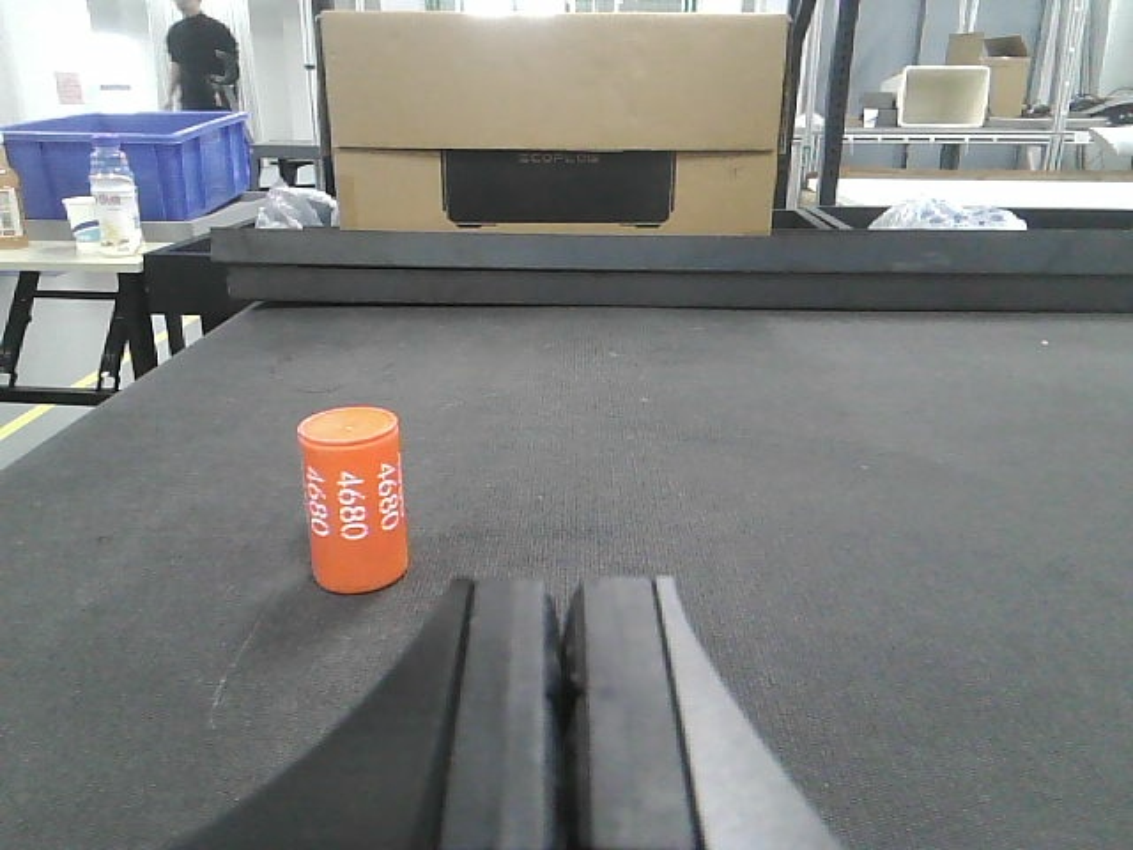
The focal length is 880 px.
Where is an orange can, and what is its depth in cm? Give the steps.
Location: (351, 443)
Edge pixels: (346, 407), (364, 590)
Span in pixels = √((364 − 346)² + (590 − 407)²) = 184 px
Real span ≈ 8.8 cm
Distance = focal length × real span / span in pixels = 880 × 8.8 / 184 = 42.1 cm
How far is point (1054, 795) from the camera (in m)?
0.309
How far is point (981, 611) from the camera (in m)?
0.414
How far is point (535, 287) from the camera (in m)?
0.932
